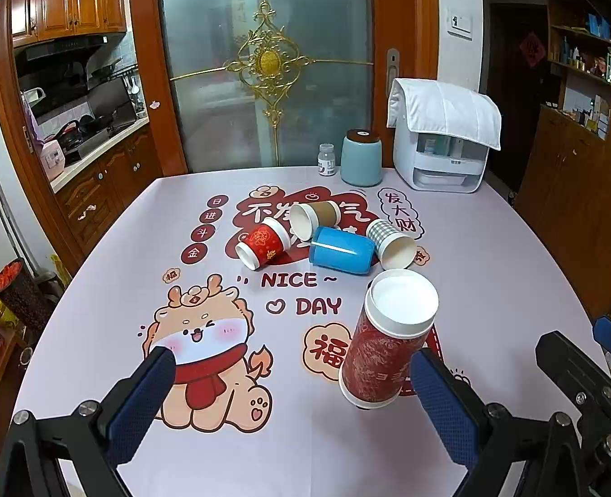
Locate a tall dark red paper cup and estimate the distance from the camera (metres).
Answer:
[386,340], 0.220 metres

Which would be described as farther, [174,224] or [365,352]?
[174,224]

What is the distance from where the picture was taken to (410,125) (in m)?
0.593

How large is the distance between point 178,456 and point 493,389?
1.462 feet

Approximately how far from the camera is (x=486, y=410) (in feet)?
0.208

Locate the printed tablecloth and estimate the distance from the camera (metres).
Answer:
(110, 308), 0.425 metres

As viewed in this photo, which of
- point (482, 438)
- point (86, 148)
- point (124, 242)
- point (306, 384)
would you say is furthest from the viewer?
point (86, 148)

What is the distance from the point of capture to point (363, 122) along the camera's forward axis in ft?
2.668

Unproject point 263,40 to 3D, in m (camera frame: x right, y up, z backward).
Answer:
(-0.110, 0.608, -0.634)

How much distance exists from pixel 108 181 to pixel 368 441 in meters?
1.942

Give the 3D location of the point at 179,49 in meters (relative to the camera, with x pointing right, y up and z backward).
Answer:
(-0.369, 0.618, -0.624)

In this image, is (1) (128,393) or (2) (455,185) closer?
(1) (128,393)

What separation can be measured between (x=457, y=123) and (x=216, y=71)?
685mm

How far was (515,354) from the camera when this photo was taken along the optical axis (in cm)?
33.9

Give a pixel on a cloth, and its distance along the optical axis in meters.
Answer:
[449, 111], 0.567 meters

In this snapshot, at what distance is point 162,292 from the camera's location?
456 millimetres

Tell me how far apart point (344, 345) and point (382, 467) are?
0.182m

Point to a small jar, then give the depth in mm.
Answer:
[326,159], 764 mm

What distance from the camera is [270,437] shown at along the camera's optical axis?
277mm

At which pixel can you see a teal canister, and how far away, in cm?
[361,157], 68.7 cm

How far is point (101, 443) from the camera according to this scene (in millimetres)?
47

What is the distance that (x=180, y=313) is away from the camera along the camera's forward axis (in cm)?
42.3
